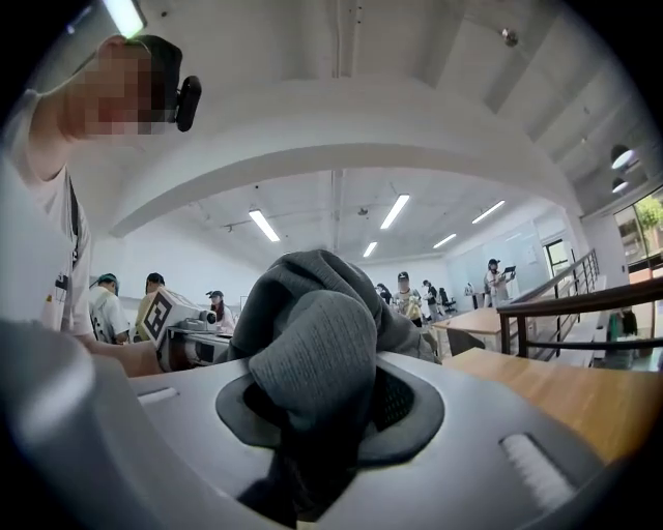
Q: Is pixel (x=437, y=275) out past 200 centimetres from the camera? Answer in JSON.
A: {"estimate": true}
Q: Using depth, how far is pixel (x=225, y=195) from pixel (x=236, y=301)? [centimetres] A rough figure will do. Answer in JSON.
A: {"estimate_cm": 270}
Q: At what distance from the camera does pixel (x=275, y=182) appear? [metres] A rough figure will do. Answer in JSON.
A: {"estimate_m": 2.51}
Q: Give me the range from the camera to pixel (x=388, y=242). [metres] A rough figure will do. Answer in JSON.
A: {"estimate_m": 5.15}
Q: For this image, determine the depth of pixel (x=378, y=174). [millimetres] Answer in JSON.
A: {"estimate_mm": 2742}
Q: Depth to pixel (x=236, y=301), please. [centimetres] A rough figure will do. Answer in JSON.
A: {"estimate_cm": 379}
